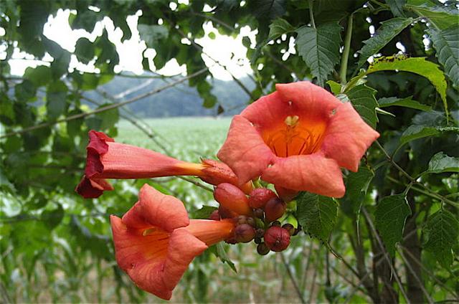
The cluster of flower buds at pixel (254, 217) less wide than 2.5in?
yep
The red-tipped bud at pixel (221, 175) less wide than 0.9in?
yep
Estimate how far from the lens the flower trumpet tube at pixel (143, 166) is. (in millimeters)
It's 354mm away.
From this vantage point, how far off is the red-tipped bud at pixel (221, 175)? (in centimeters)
About 35.3cm.
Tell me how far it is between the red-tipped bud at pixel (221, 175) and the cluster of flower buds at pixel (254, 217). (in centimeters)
Estimated: 2.7cm.
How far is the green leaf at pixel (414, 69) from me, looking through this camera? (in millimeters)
About 328mm.
